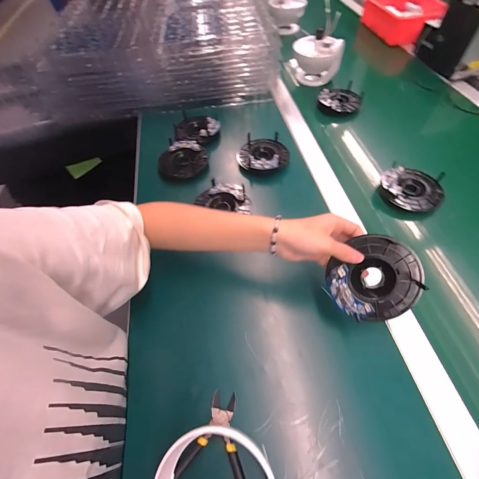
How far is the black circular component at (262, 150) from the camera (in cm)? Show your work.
Endpoints: (236, 154), (289, 154)
Physical size: about 10.6 cm
Size in pixels = 289 - 236 = 53 px
Focal length: about 260 px
Distance = focal length * physical size / size in pixels = 260 * 10.6 / 53 = 52.0 cm
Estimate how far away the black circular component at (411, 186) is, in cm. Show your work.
Endpoints: (378, 190), (444, 190)
Physical size: about 11.5 cm
Size in pixels = 444 - 378 = 66 px
Distance = focal length * physical size / size in pixels = 260 * 11.5 / 66 = 45.3 cm
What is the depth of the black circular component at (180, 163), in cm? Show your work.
Endpoints: (157, 160), (208, 160)
Physical size: about 10.2 cm
Size in pixels = 208 - 157 = 51 px
Distance = focal length * physical size / size in pixels = 260 * 10.2 / 51 = 52.0 cm
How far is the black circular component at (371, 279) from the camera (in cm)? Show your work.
Endpoints: (325, 277), (424, 277)
Physical size: about 11.7 cm
Size in pixels = 424 - 325 = 99 px
Distance = focal length * physical size / size in pixels = 260 * 11.7 / 99 = 30.7 cm
